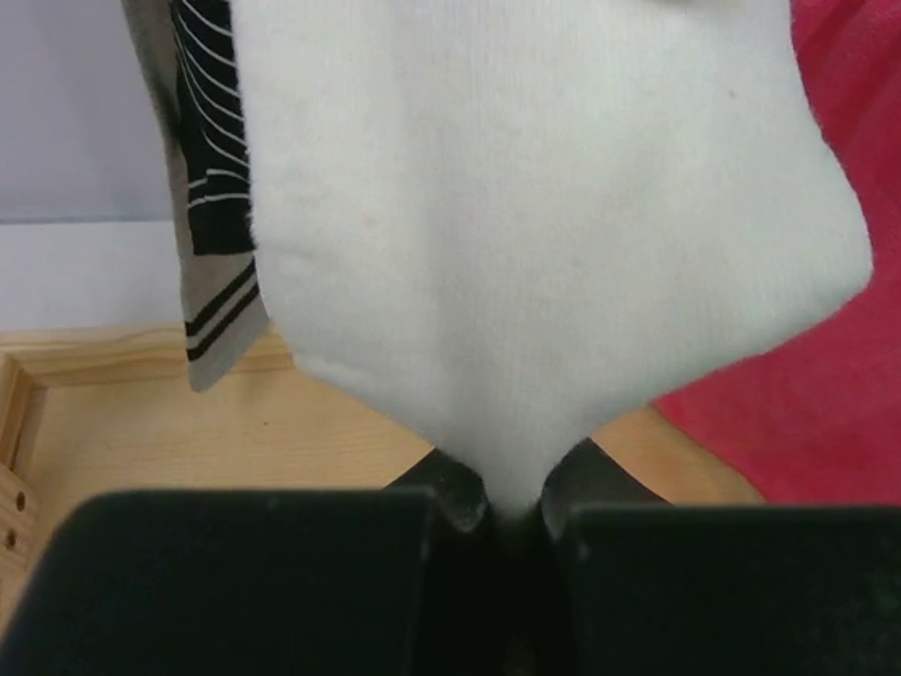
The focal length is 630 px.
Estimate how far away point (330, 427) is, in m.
0.451
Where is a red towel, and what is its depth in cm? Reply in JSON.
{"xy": [892, 404], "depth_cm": 34.3}
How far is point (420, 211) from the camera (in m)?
0.076
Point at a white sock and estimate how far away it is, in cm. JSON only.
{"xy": [552, 192], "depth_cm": 7.3}
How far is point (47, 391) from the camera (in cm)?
42.1
